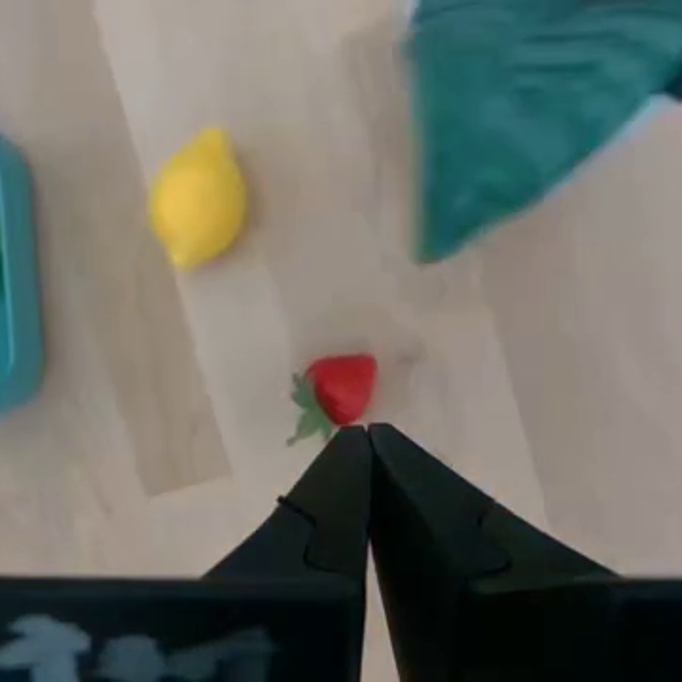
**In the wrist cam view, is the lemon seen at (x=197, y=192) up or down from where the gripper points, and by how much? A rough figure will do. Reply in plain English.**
Go 24 mm up.

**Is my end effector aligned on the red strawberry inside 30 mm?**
No

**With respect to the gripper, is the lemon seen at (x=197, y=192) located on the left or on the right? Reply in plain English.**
The lemon seen at (x=197, y=192)? left.

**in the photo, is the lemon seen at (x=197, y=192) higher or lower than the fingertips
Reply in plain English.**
In the photo, the lemon seen at (x=197, y=192) appears higher than the fingertips.

